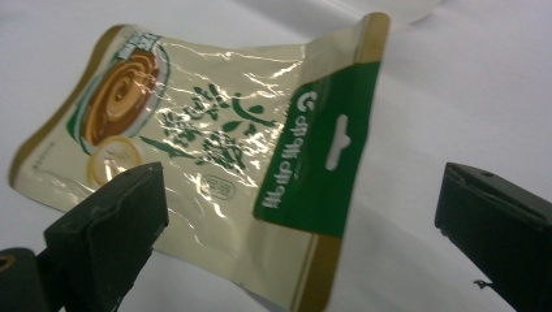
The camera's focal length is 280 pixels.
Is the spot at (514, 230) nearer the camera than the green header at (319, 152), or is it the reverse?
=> The spot at (514, 230)
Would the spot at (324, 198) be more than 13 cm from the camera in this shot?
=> Nope
